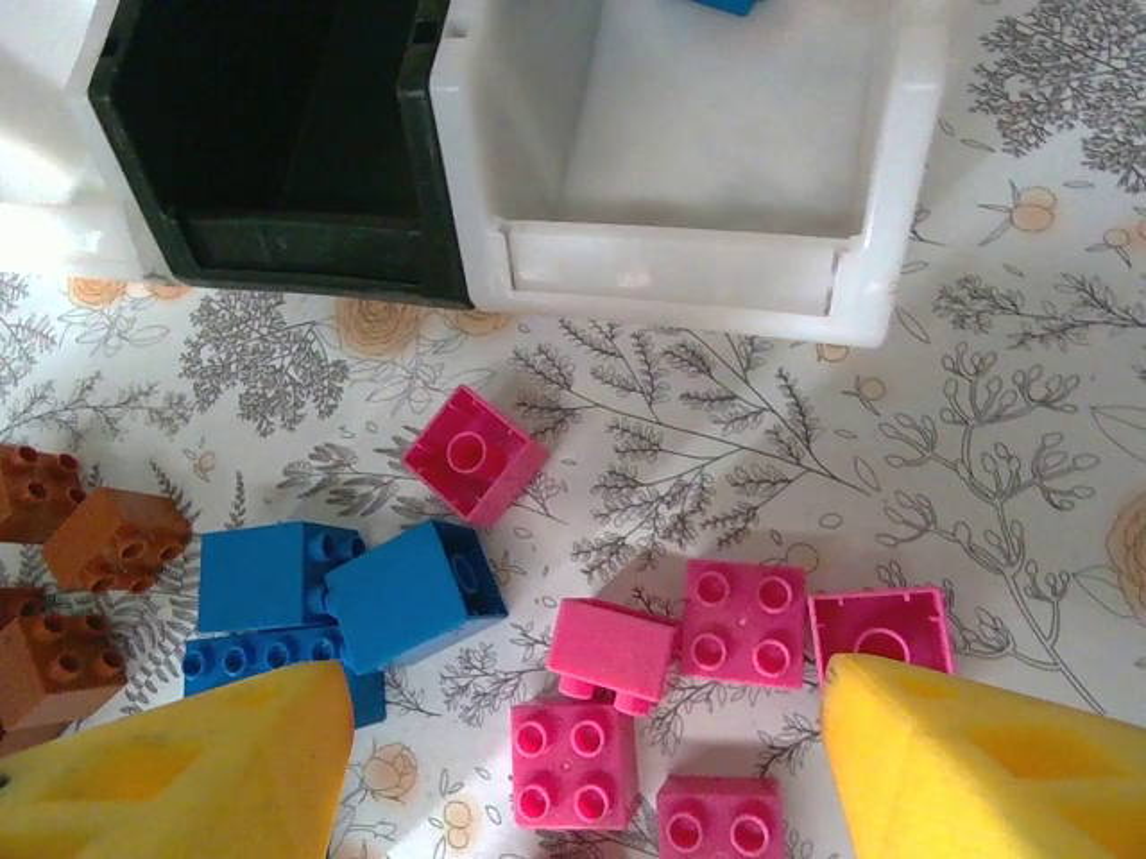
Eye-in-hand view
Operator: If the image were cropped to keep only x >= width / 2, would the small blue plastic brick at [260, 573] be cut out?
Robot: Yes
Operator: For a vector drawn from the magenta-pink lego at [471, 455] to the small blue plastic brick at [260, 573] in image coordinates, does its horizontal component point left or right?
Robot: Left
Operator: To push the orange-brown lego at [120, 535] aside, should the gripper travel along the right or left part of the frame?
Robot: Left
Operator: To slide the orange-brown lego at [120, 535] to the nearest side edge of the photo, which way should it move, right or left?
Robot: Left
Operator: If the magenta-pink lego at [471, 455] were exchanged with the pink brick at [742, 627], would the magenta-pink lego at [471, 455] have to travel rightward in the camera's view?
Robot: Yes
